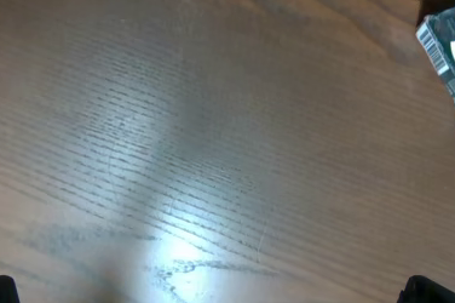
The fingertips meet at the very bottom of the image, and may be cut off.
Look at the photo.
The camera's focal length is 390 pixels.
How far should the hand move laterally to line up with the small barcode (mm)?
131 millimeters right
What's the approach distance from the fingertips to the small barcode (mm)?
168 millimeters
